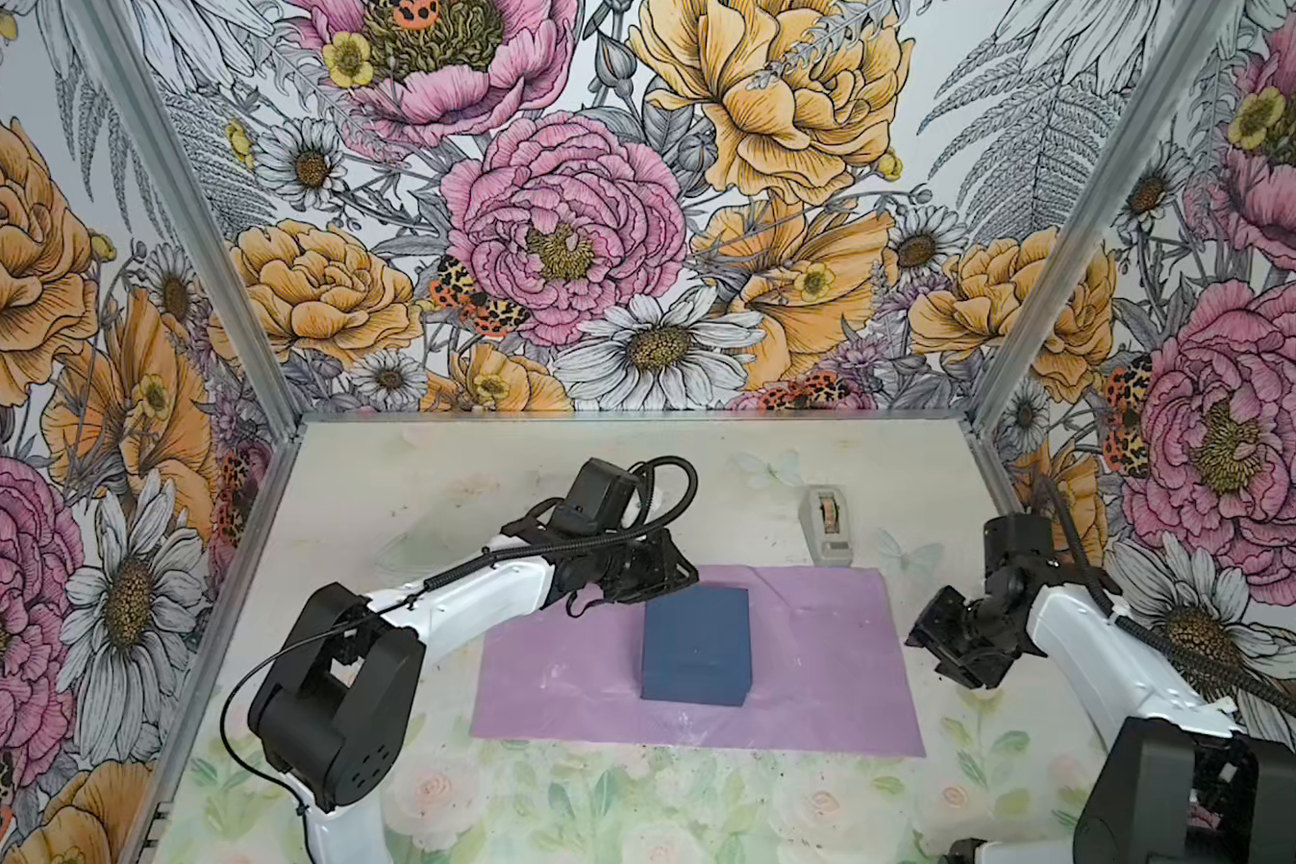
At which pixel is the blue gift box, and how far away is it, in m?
(697, 647), 0.889 m
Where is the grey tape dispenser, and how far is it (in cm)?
(824, 507), 106.0 cm
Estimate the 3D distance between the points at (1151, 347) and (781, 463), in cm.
50.7
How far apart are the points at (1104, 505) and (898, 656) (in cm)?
35.5
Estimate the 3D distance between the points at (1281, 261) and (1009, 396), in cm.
49.2
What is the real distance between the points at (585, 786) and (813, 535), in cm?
47.7
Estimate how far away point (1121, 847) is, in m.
0.443
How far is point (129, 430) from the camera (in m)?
0.872
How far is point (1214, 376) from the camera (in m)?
0.816
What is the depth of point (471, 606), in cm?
57.1
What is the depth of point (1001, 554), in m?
0.735
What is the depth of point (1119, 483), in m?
0.962
